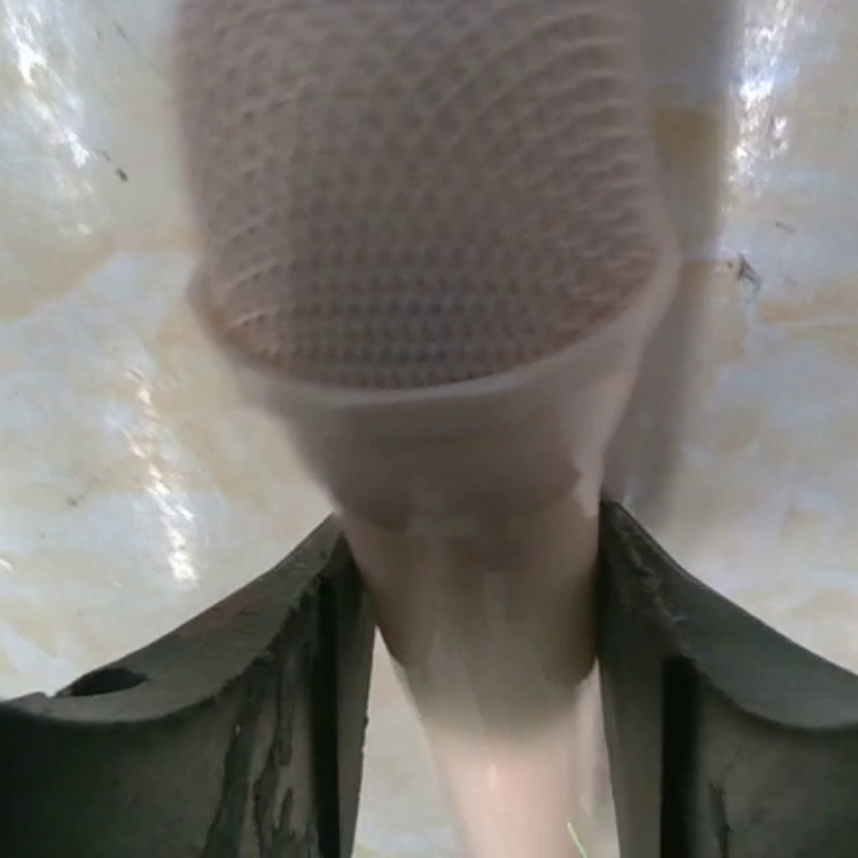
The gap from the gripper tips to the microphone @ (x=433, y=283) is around 5.9 cm.
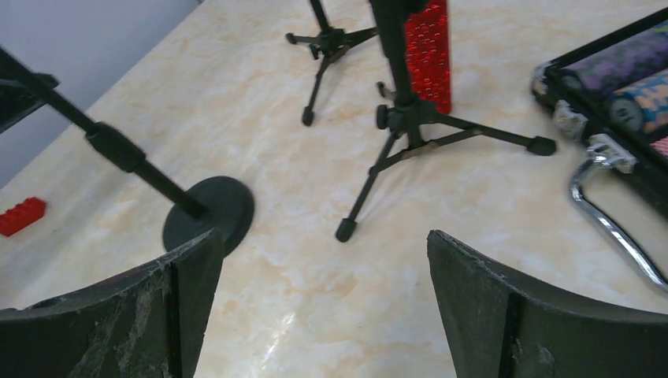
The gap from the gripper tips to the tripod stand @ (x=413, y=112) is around 16.7 cm.
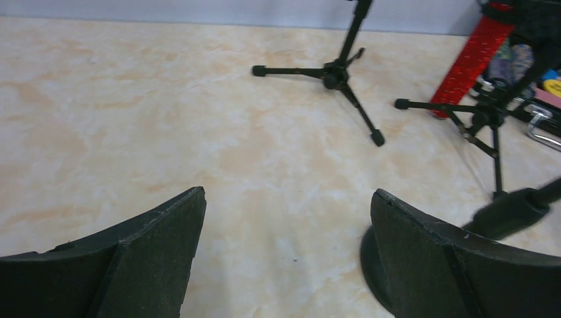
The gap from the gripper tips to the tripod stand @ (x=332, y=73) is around 30.3 cm.
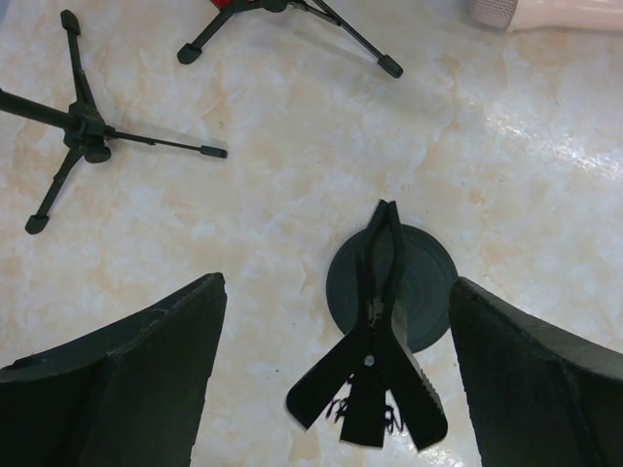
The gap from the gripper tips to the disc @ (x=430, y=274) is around 20.3 cm.
